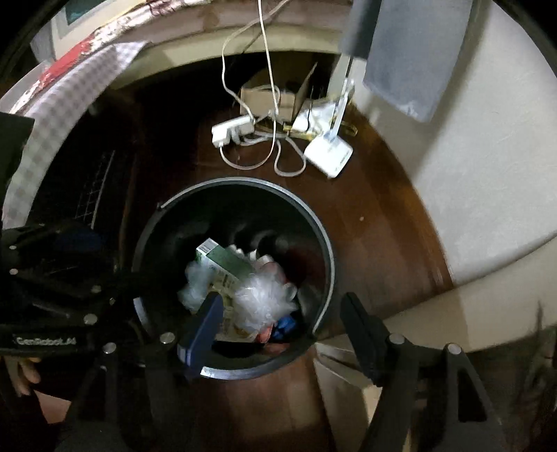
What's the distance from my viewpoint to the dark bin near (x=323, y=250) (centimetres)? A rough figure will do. 23 centimetres.
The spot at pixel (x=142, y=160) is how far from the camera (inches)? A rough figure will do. 21 inches.
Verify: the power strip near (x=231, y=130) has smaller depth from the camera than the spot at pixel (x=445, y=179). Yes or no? No.
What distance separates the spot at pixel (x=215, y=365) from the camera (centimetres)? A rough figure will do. 18 centimetres.
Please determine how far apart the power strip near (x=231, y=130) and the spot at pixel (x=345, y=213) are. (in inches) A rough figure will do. 17 inches.
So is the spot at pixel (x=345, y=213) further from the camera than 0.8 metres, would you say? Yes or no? No.
